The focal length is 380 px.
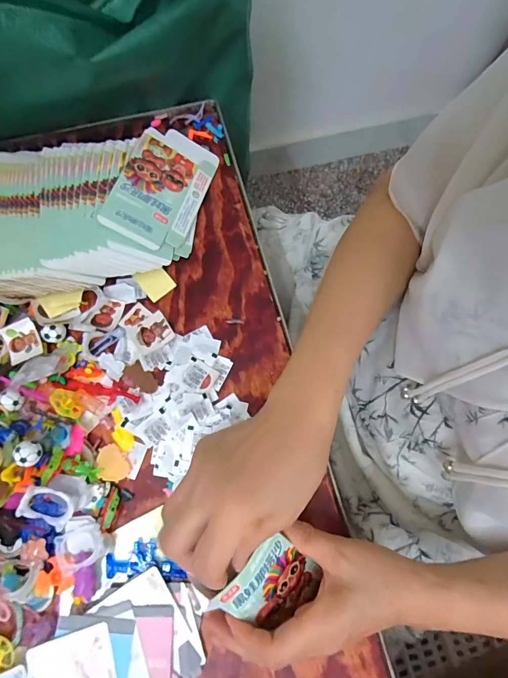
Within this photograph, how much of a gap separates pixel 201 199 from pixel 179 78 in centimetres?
13.6

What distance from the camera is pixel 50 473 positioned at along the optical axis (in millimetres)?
328

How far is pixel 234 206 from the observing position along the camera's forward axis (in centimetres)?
42.6

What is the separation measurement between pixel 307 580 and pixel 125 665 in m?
0.16

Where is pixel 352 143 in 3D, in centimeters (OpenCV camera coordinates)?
(29.2, -57.7, 111.8)

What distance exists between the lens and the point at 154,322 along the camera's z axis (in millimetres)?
388

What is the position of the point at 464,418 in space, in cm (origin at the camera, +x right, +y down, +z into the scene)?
(14.2, 5.3, 25.6)

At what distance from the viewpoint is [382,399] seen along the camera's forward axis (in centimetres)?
36.1

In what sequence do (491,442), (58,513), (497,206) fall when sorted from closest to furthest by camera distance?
(497,206), (491,442), (58,513)

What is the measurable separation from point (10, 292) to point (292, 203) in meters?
0.93

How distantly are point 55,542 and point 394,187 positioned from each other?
41.2 cm

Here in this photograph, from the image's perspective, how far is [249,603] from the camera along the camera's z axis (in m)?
0.28

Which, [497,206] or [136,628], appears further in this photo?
[136,628]

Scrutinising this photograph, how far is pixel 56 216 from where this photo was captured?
14.33 inches

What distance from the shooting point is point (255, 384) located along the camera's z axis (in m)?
0.38

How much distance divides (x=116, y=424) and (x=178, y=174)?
268 mm

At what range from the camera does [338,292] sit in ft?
1.00

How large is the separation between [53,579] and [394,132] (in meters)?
1.26

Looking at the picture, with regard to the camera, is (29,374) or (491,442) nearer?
(491,442)

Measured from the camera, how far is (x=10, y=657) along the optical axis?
30.5cm

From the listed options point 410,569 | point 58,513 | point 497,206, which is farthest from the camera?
point 58,513

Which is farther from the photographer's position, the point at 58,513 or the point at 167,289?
the point at 167,289

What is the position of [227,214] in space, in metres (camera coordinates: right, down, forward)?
(-0.029, -0.139, 0.422)
